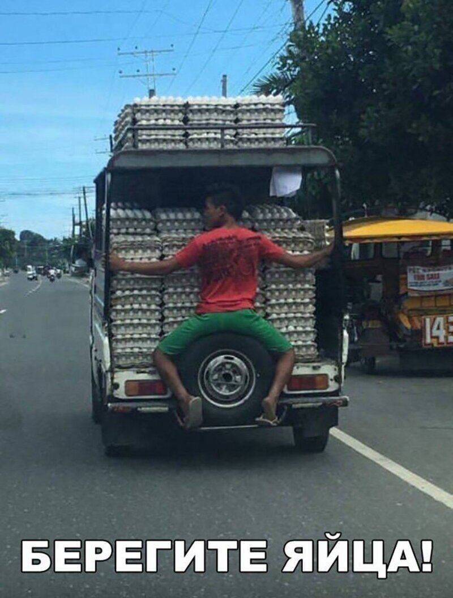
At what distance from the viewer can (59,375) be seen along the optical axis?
16.1 meters

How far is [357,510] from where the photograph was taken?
7328mm

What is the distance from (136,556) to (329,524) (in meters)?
1.35

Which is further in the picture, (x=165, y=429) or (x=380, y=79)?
(x=380, y=79)

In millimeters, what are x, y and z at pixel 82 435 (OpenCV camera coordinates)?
(-1396, 1322, 10555)

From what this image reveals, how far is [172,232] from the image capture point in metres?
8.91

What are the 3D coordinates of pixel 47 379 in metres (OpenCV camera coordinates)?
(-2.57, 1.16, 15.59)

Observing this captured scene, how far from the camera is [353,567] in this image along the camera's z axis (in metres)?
6.08

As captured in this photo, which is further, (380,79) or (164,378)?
(380,79)

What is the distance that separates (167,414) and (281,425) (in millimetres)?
1000

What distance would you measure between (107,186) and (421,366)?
26.6 feet

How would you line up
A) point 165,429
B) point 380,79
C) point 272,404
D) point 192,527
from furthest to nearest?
point 380,79 → point 165,429 → point 272,404 → point 192,527

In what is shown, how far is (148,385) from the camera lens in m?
8.59

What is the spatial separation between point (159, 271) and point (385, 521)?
8.92ft

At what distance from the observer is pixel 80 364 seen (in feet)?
58.2

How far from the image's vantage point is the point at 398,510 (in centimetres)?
734

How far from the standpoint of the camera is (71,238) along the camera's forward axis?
20703 mm

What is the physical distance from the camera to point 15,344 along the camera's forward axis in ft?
73.2

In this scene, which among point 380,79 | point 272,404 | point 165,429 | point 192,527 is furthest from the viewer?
point 380,79

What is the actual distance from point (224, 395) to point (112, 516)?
1662 millimetres

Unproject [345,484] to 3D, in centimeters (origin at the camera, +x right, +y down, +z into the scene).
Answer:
(90, 139, 816)

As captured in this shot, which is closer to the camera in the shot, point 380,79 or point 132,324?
point 132,324

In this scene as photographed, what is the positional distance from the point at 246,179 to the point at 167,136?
944mm
